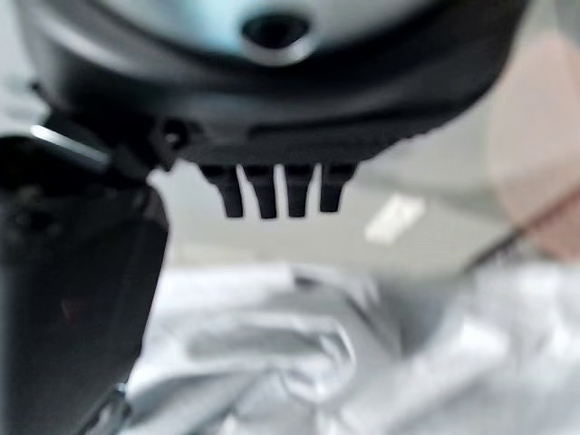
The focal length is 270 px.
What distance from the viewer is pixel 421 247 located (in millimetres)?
848

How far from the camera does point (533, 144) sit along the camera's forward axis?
0.550 m

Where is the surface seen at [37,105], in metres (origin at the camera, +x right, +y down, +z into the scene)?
(-0.417, -0.201, 0.447)

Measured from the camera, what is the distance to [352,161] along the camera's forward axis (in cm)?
8.2

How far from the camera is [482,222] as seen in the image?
2.433ft

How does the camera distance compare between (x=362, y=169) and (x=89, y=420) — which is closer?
(x=89, y=420)

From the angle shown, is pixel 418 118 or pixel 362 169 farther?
pixel 362 169

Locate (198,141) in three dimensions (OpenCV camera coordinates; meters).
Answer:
(-0.022, -0.021, 0.067)

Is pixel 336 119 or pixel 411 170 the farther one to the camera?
pixel 411 170

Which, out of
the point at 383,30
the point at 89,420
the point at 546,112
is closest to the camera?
the point at 383,30

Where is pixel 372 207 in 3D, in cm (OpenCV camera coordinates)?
(21.1, -4.8, 68.9)

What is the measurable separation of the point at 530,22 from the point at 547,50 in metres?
0.063

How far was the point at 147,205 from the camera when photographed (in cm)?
6.7

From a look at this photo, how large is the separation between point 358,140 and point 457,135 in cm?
57.5

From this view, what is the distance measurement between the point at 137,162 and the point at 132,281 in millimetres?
30

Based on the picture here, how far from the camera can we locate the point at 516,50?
0.412 meters

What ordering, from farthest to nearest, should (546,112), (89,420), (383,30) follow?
(546,112), (89,420), (383,30)

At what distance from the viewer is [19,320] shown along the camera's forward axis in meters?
0.048

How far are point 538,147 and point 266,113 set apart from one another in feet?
2.389

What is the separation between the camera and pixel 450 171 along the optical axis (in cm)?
60.2

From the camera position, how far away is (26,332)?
0.161ft

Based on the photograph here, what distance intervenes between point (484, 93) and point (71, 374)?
0.109 meters
